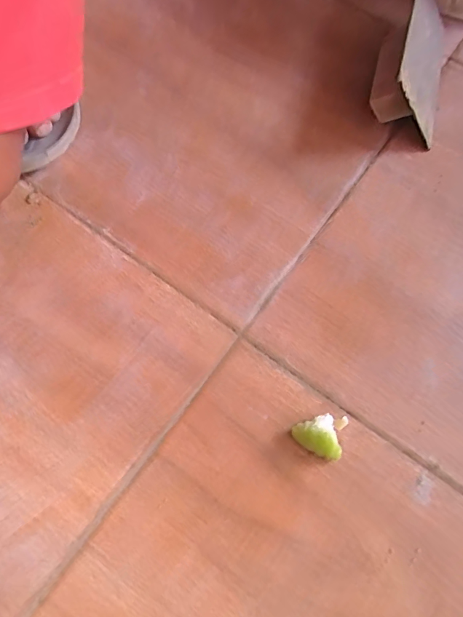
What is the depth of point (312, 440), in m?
0.291
